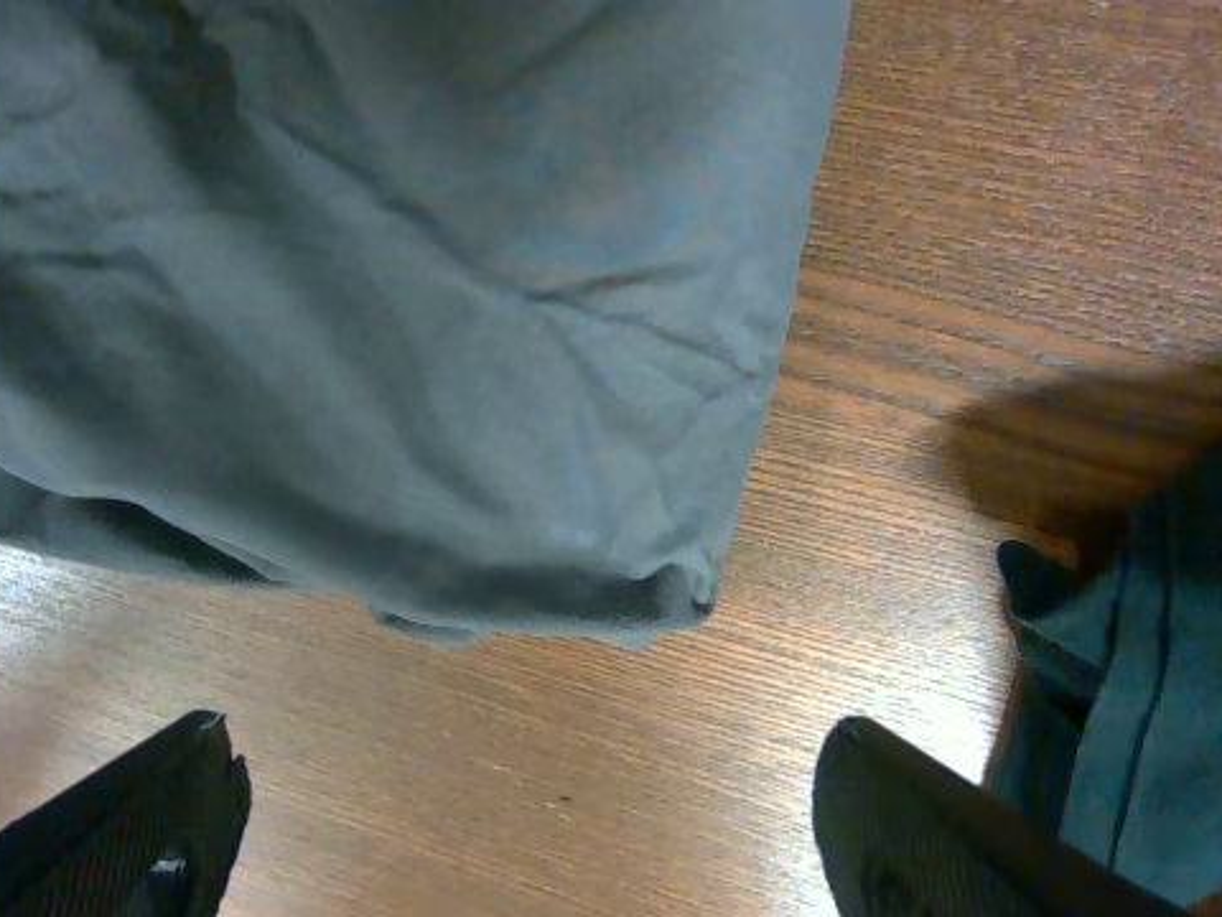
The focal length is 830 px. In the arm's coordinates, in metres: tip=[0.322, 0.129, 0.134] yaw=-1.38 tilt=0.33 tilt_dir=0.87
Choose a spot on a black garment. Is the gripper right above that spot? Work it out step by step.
Black garment: at (1177, 762)
Where the gripper would land: (631, 506)
Gap right in the picture ~ 0.121 m
Gap up in the picture ~ -0.046 m
Picture right, in the arm's axes = (cos(yaw), sin(yaw)) = (cos(-1.38), sin(-1.38)) = (0.190, -0.982)
Picture up, in the arm's axes = (-sin(yaw), cos(yaw)) = (0.982, 0.190)
Move = gap right * picture right + gap up * picture up = 0.121 * (0.190, -0.982) + (-0.046) * (0.982, 0.190) = (-0.022, -0.128) m
Target = tip + move = (0.322, 0.129) + (-0.022, -0.128) = (0.300, 0.001) m
Distance to move = sqrt((-0.022)**2 + (-0.128)**2) = 0.130 m
Lined up (within 0.02 m)? 0.130 >= 0.02, so no
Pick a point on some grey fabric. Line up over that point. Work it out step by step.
Grey fabric: at (182, 342)
Where the gripper would land: (631, 506)
Gap right in the picture ~ -0.122 m
Gap up in the picture ~ 0.042 m
Picture right, in the arm's axes = (cos(yaw), sin(yaw)) = (cos(-1.38), sin(-1.38)) = (0.190, -0.982)
Picture up, in the arm's axes = (-sin(yaw), cos(yaw)) = (0.982, 0.190)
Move = gap right * picture right + gap up * picture up = -0.122 * (0.190, -0.982) + 0.042 * (0.982, 0.190) = (0.018, 0.128) m
Target = tip + move = (0.322, 0.129) + (0.018, 0.128) = (0.340, 0.257) m
Distance to move = sqrt(0.018**2 + 0.128**2) = 0.129 m
Lined up to begin with (within 0.02 m)? 0.129 >= 0.02, so no
